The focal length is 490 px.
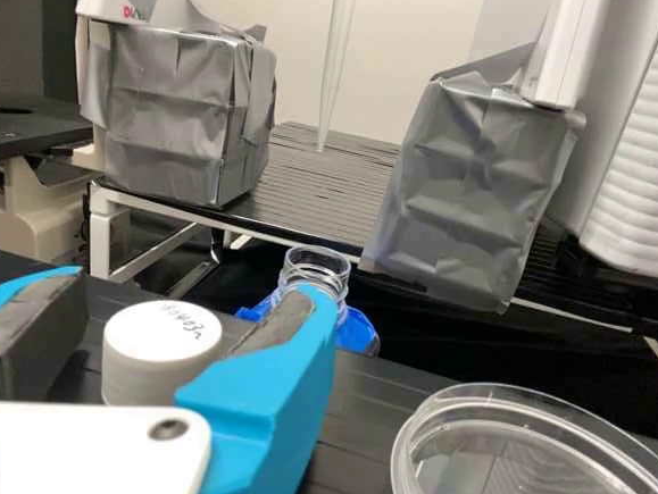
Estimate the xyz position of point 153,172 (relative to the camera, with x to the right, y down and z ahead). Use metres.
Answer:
(-0.121, -0.052, 0.346)

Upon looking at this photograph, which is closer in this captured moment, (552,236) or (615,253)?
(615,253)

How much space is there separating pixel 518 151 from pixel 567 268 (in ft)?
0.292

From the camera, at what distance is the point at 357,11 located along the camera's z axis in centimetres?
73.8

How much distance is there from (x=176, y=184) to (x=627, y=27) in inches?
11.43

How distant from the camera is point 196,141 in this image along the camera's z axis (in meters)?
0.332

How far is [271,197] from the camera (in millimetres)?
409

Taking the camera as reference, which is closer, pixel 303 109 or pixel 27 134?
pixel 27 134

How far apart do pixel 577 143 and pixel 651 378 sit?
35.5 cm

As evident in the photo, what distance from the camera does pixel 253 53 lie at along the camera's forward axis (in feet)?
1.136

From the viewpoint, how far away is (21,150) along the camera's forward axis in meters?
0.474

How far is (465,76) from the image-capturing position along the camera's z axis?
10.85 inches

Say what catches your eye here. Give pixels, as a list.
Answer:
- pale cap [160, 346]
- bottle [315, 275]

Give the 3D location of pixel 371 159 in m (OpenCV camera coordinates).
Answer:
(0.054, -0.112, 0.632)

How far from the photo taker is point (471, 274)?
0.301m

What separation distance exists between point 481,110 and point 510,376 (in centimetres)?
32.2

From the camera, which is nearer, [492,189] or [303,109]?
[492,189]

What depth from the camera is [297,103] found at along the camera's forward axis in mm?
804
